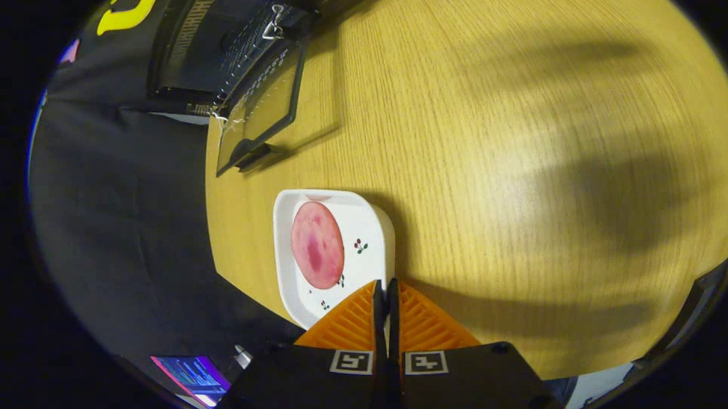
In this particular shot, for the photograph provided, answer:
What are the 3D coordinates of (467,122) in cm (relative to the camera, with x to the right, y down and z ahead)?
(5.7, -5.2, 11.9)

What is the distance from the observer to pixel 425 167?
0.461 feet

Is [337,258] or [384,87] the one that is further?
[337,258]

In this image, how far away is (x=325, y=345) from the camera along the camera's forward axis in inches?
3.20

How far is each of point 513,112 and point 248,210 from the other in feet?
1.122

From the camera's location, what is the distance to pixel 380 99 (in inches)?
6.14

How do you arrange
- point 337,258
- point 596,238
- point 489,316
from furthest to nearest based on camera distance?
point 337,258 → point 489,316 → point 596,238

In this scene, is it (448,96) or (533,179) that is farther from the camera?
(448,96)

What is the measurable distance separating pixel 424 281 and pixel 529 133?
12.2 centimetres

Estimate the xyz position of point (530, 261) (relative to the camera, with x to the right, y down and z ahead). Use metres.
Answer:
(0.088, 0.038, 0.105)

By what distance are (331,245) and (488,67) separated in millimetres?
182

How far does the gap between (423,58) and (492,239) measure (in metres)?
0.138

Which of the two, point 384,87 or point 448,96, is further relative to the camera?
point 384,87

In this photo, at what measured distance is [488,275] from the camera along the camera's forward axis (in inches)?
4.83

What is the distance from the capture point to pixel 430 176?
0.456ft

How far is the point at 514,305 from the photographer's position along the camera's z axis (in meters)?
0.112

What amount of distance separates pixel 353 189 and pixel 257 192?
0.177 metres

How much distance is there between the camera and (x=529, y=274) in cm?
10.6

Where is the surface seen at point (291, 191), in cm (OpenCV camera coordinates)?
(-6.3, -1.2, 20.6)

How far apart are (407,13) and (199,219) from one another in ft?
2.771

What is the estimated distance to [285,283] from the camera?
0.233 meters

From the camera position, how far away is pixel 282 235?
231mm

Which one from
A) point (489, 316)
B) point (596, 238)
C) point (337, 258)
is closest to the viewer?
point (596, 238)
